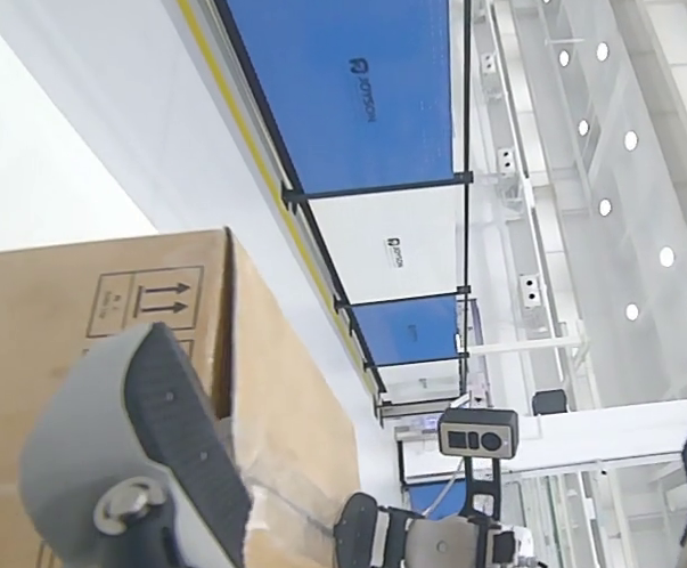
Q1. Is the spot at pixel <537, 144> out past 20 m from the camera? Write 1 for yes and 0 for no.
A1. 0

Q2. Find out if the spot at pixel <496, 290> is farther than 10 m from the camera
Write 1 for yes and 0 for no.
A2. 0

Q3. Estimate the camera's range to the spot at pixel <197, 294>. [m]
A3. 0.26

